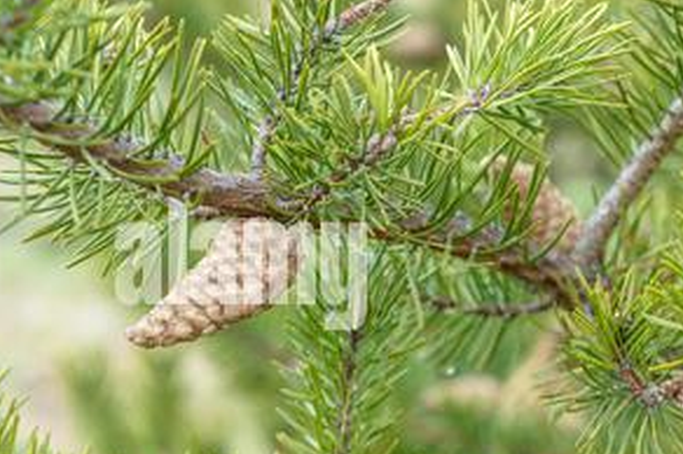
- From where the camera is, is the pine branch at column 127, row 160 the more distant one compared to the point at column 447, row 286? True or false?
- False.
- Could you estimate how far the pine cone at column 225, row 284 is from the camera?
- 43.1 cm.
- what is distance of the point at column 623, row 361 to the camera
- 46.5 cm.
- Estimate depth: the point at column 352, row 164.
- 44.2 cm.
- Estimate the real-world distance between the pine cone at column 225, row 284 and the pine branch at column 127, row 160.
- 3.6 cm.
